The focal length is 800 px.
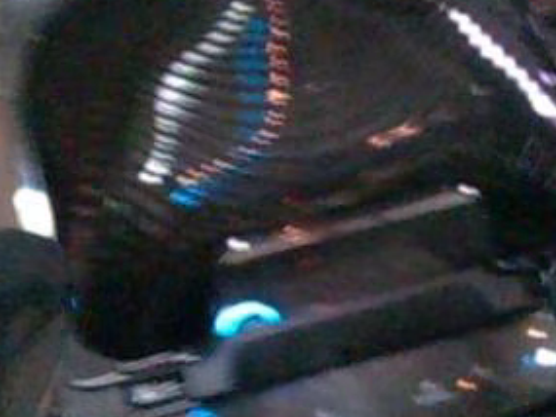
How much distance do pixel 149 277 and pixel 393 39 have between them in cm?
26.6

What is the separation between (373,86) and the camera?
622 mm

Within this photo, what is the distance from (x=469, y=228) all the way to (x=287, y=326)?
0.159m

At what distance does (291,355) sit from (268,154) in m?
0.153

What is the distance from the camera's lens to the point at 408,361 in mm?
609

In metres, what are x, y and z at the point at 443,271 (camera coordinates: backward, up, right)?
(-0.615, -0.048, 0.127)

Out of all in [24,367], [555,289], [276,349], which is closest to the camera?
[24,367]

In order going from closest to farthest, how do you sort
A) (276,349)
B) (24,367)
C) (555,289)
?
(24,367), (555,289), (276,349)

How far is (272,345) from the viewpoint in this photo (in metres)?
0.595

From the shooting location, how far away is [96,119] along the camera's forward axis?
61.9 cm

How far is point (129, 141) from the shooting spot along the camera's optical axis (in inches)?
24.22

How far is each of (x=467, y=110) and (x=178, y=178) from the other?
0.229 metres

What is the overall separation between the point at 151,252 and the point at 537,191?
0.993 feet

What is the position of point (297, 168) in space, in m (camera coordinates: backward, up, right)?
(-0.613, 0.031, 0.015)

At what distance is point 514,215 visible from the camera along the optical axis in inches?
24.54

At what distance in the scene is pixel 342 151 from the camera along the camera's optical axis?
24.23 inches

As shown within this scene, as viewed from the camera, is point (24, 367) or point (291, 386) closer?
point (24, 367)

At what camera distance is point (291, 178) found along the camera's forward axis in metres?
0.612

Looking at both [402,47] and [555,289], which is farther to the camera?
[402,47]

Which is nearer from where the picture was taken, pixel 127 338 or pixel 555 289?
pixel 555 289

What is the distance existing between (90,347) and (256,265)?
5.61 inches

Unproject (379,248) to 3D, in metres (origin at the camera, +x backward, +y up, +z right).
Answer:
(-0.614, -0.030, 0.077)

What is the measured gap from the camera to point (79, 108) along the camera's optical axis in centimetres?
62.2
